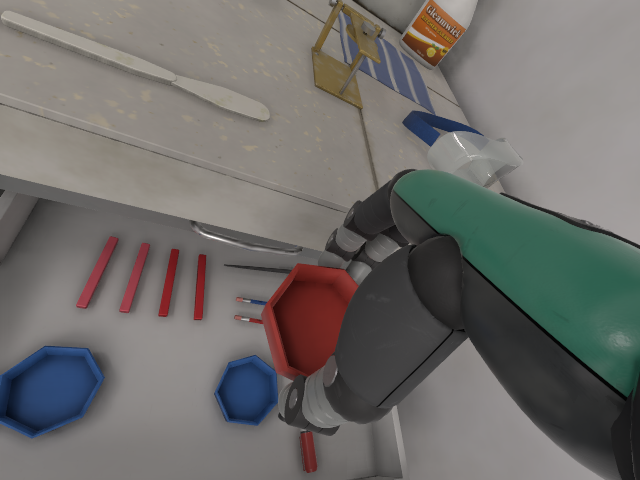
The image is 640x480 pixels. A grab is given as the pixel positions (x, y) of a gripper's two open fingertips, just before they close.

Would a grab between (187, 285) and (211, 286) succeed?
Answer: Yes

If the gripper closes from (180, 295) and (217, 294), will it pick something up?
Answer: Yes

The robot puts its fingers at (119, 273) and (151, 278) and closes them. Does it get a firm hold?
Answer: Yes

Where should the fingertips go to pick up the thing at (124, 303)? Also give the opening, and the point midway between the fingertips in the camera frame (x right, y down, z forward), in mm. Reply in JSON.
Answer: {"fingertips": [[121, 273], [149, 277]], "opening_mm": 36, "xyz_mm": [-269, 52, 444]}

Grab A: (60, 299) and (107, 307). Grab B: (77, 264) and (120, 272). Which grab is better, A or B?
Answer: B

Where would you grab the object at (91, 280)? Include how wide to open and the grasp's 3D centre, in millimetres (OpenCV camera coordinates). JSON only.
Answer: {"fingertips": [[83, 267], [113, 273]], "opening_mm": 36, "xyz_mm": [-309, 42, 424]}

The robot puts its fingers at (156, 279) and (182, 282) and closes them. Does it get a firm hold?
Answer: Yes

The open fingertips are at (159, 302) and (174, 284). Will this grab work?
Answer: No

